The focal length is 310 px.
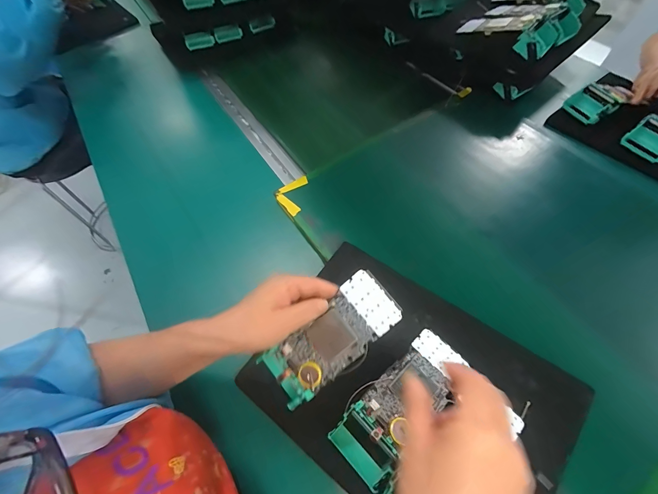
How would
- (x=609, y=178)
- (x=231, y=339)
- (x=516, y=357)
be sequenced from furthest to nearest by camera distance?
(x=609, y=178)
(x=516, y=357)
(x=231, y=339)

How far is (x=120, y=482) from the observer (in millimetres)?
236

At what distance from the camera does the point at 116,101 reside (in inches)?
37.11

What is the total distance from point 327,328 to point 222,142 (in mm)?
963

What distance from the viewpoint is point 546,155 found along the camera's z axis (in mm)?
581

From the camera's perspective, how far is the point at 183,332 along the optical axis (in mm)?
323

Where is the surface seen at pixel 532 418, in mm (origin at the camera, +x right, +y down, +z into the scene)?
(220, 186, 332)

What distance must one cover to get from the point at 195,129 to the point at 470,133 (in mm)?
888

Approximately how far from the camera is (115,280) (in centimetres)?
143.5

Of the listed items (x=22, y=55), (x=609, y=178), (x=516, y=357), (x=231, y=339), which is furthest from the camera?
(x=22, y=55)

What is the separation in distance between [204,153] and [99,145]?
319mm

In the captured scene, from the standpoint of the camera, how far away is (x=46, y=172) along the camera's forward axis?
105.2cm

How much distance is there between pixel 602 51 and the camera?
47.93 inches

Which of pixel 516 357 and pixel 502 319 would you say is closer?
pixel 516 357

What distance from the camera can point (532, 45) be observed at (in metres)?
0.58

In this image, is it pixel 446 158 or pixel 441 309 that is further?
pixel 446 158

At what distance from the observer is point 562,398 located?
0.34 meters

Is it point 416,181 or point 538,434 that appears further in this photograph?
point 416,181

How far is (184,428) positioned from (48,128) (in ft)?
3.42

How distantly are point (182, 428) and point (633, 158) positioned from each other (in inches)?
32.44

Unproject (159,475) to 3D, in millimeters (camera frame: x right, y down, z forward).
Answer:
(-138, 186, 254)

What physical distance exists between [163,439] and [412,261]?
535 millimetres

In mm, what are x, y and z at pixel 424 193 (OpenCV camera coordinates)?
(193, -108, 623)
